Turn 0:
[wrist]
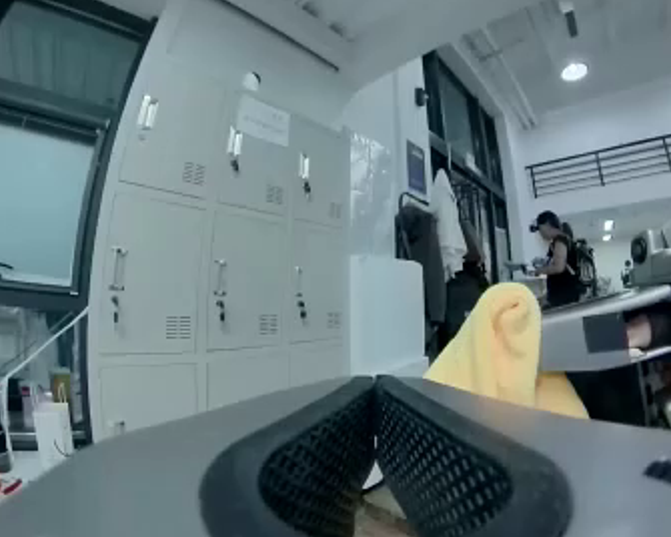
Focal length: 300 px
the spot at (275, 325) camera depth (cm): 109
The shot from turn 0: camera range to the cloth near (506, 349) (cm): 15
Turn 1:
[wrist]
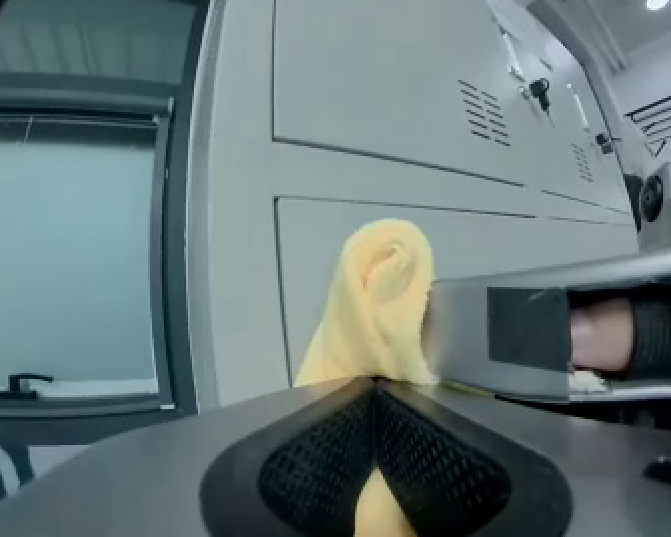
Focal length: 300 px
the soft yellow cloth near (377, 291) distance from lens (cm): 10
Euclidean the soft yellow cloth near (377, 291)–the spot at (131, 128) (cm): 99
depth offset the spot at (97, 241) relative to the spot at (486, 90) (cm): 45
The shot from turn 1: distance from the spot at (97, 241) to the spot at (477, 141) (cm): 90
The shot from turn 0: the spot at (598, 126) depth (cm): 426
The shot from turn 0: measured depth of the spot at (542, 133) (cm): 513
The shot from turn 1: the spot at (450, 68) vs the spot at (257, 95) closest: spot at (257, 95)
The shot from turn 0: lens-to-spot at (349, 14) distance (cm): 167
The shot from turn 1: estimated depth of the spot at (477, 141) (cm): 24
